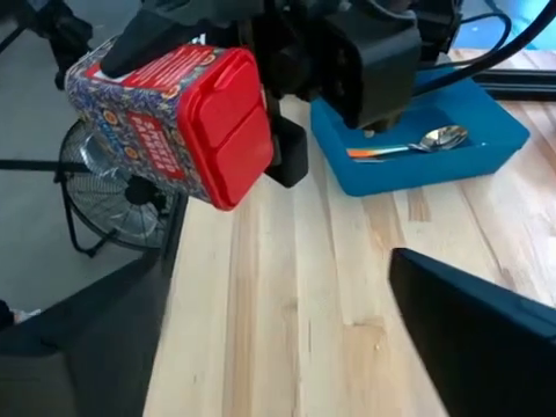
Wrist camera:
In a selfie-style mirrored version of this photo, is the red-lidded rectangular spice tin at (175, 116) on the left side?
Answer: No.
After a vertical flip of this frame, where would the red-lidded rectangular spice tin at (175, 116) appear: right or left?
Answer: Left.
